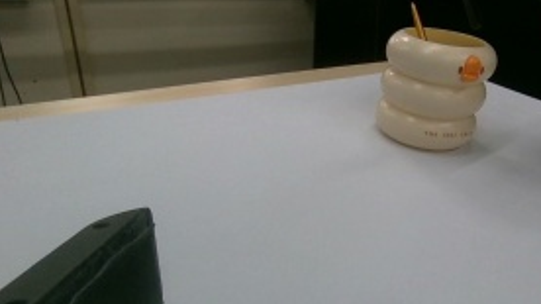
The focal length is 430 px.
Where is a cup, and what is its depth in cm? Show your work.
Pixel: (442, 67)
Edge pixels: (383, 81), (484, 97)
Apparent span = √((484 − 383)² + (97 − 81)²) = 102 px
Actual span ≈ 9.2 cm
Distance from the camera = focal length × actual span ÷ apparent span = 430 × 9.2 ÷ 102 = 38.8 cm
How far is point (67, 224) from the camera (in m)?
0.259
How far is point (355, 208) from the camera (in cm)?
30.7
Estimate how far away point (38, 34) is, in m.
1.247
